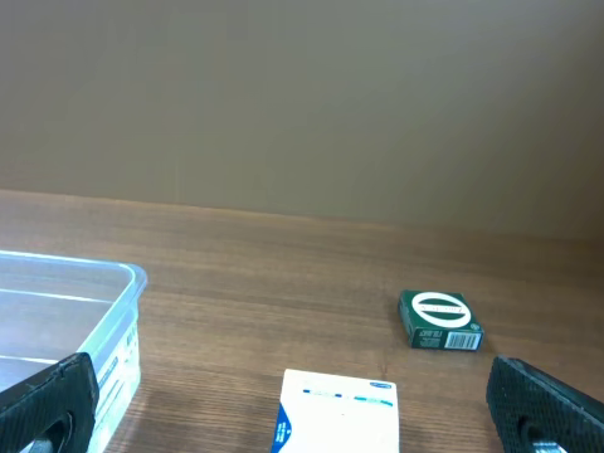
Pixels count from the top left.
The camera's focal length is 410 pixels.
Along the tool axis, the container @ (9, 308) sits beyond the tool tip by 163 mm.
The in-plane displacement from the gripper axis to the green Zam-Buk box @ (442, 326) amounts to 126 mm to the right and 170 mm down.
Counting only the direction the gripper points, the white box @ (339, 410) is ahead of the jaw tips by 117 mm.
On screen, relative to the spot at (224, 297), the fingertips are lower.
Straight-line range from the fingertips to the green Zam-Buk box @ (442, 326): 314 mm.
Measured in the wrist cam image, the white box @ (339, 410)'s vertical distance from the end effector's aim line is 146 mm down.
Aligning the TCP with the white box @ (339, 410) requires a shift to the right.
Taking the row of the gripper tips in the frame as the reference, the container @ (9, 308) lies above it.
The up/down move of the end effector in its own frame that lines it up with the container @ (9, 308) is 103 mm down.
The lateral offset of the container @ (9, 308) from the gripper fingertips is 210 mm to the left.
